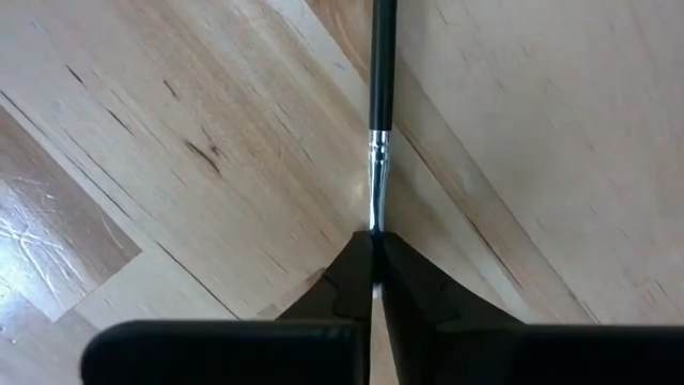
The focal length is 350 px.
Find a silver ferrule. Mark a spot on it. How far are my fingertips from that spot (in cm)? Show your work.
Where the fingertips would meet: at (376, 257), depth ≈ 11.0 cm
Silver ferrule: at (378, 140), depth ≈ 8.9 cm
Ahead = object depth − fingertip depth = 8.9 − 11.0 = -2.1 cm
Right of the fingertips ≈ -0.1 cm
Down from the fingertips ≈ -3.3 cm
Total distance = √(ahead² + right² + down²) = √((-2.1)² + (-0.1)² + (-3.3)²) = 3.9 cm
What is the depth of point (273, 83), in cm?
8.6
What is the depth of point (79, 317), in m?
0.10
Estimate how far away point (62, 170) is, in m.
0.09
